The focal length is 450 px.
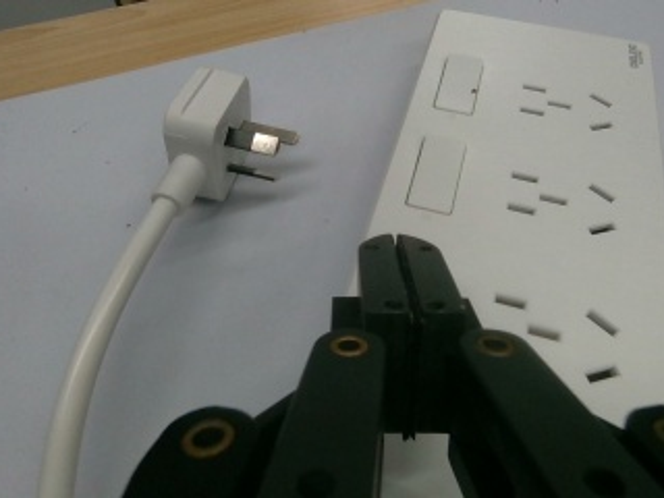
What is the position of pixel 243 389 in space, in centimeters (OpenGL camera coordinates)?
(-2.5, -4.0, -13.1)

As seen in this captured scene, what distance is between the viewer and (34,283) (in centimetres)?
15.1

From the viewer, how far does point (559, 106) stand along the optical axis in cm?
15.4

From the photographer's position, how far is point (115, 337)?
0.462ft

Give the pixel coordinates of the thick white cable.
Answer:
(108,316)

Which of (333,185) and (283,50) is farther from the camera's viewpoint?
(283,50)

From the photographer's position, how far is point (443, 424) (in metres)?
0.078

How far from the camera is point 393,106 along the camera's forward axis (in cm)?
19.2

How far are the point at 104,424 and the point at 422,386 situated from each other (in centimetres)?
9.7

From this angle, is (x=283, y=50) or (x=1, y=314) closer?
(x=1, y=314)

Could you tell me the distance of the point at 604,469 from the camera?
47mm

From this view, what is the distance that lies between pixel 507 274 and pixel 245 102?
0.105 metres

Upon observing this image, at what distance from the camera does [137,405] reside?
0.130 metres

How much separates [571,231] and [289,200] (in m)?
0.095

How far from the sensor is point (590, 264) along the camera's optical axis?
0.398 ft

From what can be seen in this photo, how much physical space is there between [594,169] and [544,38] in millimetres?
68

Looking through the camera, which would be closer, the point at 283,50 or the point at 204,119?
the point at 204,119

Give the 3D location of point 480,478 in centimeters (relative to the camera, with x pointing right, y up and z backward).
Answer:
(2.2, -3.4, -6.6)
